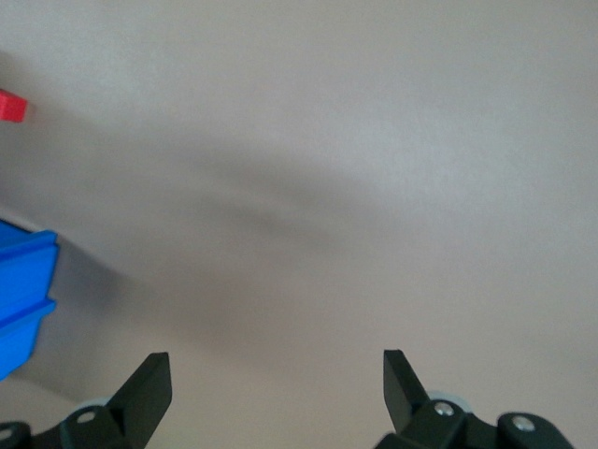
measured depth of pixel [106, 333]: 23 inches.
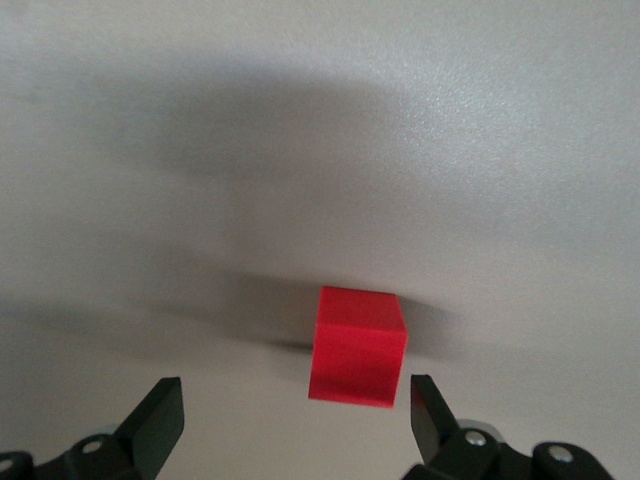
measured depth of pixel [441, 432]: 4 inches.
